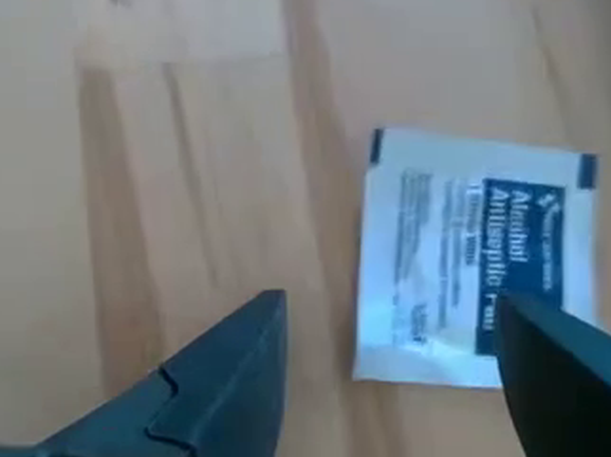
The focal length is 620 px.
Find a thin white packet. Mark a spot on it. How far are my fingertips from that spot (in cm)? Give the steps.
Where the fingertips would meet: pixel (402, 314), depth ~ 10.9 cm
Thin white packet: pixel (479, 205), depth ~ 13.1 cm
Forward = object depth - fingertip depth = 13.1 - 10.9 = 2.2 cm
Right of the fingertips ~ 1.8 cm
Down from the fingertips ~ -1.9 cm
Total distance = sqrt(forward**2 + right**2 + down**2) = sqrt(2.2**2 + 1.8**2 + (-1.9)**2) = 3.4 cm
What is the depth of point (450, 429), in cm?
12.2
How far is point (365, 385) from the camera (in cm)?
12.1
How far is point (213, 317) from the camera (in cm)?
12.0
